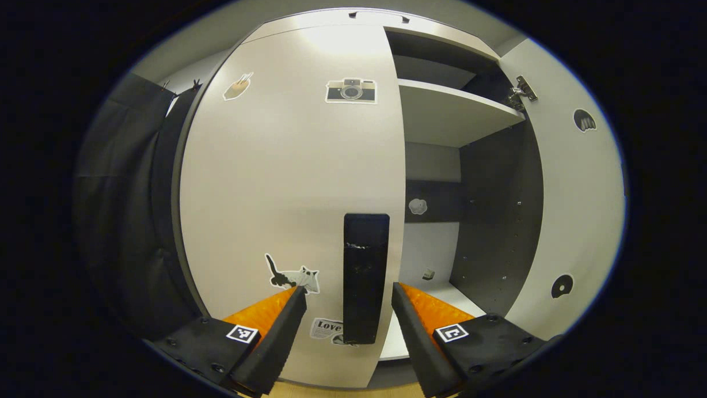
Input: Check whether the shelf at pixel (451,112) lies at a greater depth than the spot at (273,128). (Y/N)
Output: Y
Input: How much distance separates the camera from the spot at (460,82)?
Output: 33.4 centimeters
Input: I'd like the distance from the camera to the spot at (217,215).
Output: 16.0 centimeters
